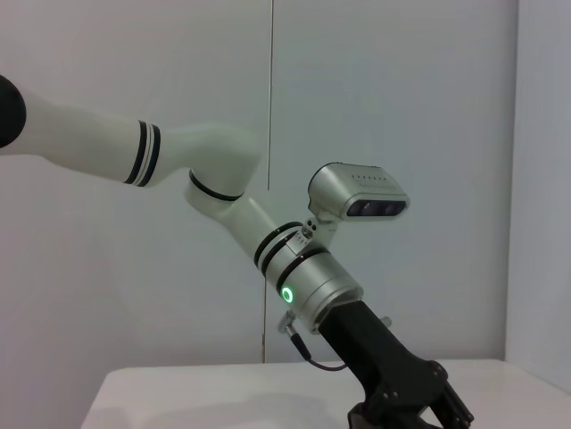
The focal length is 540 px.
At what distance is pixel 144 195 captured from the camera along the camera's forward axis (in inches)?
29.34

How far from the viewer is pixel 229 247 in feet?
2.510

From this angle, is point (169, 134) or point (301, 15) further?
point (301, 15)

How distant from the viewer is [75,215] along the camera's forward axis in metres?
0.739

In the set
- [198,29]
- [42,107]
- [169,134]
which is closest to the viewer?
[42,107]

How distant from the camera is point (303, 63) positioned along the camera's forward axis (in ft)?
2.435

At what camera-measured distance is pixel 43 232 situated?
73.8 cm

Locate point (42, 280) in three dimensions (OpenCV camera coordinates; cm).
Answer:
(-33.9, 8.7, 74.3)

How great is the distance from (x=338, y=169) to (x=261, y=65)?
327mm

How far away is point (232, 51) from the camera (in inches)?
28.62

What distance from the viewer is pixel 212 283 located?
767mm

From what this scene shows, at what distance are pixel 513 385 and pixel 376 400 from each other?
0.411 m

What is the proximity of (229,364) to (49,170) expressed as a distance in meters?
0.363

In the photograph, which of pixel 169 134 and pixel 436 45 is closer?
pixel 169 134

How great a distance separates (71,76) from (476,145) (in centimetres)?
56.7

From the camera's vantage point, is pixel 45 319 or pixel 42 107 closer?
pixel 42 107

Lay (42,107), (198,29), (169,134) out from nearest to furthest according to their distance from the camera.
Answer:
(42,107) < (169,134) < (198,29)

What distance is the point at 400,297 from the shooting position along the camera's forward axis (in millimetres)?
804

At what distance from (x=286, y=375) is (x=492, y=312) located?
332 millimetres

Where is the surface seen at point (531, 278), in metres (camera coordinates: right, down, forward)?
(0.333, 0.086, 0.757)

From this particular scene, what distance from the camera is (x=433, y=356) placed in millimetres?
817

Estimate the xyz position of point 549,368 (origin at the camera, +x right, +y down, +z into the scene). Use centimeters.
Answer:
(34.2, 20.2, 72.4)

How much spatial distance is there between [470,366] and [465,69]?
0.427 metres
